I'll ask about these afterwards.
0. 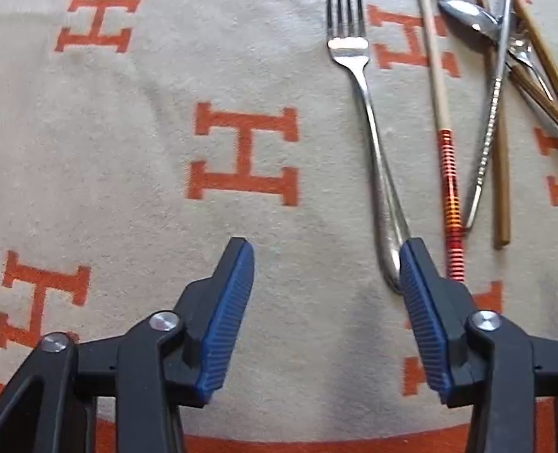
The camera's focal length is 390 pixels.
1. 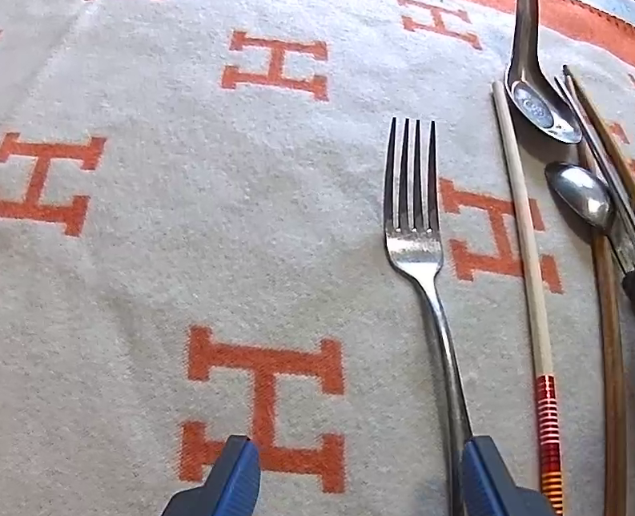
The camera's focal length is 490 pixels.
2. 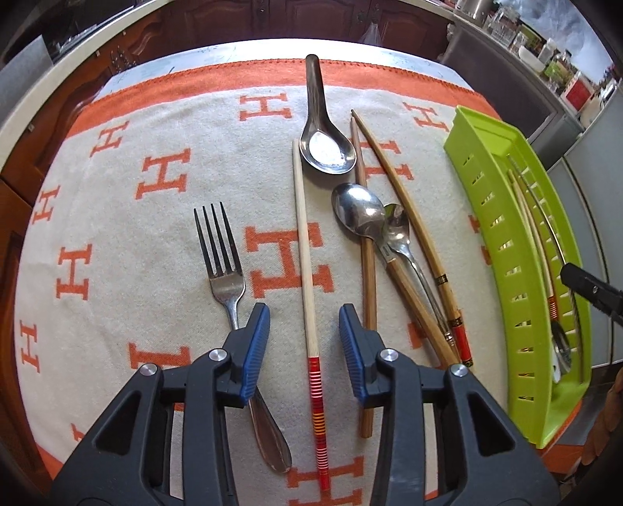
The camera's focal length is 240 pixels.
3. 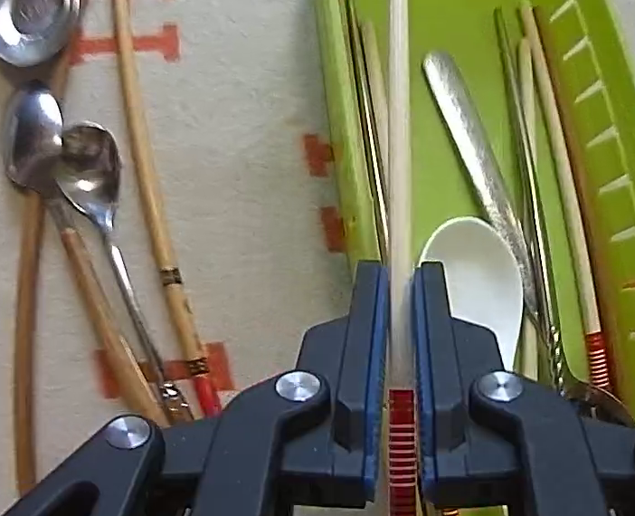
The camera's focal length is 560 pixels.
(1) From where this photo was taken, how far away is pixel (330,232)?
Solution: 20.0 centimetres.
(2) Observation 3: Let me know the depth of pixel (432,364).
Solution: 9.2 centimetres.
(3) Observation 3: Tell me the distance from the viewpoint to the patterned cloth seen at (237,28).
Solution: 20.6 centimetres.
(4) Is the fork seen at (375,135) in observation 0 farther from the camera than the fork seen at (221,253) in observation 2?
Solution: Yes.
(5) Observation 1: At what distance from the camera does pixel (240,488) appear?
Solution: 10.2 centimetres.
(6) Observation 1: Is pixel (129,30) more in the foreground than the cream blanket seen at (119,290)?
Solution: No.
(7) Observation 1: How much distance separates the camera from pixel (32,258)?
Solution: 14.4 centimetres.
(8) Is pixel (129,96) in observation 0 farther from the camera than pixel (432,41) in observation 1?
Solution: No.
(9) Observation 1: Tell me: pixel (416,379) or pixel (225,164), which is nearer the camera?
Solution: Pixel (416,379).
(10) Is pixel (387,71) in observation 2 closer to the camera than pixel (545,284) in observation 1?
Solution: No.
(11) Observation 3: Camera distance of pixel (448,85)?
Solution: 20.9 centimetres.
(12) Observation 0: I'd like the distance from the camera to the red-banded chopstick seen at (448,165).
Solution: 16.0 centimetres.
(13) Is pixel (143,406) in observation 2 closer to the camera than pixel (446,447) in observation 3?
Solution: Yes.
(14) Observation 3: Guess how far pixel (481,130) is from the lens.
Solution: 20.7 centimetres.
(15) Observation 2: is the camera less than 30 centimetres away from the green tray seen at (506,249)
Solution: Yes.
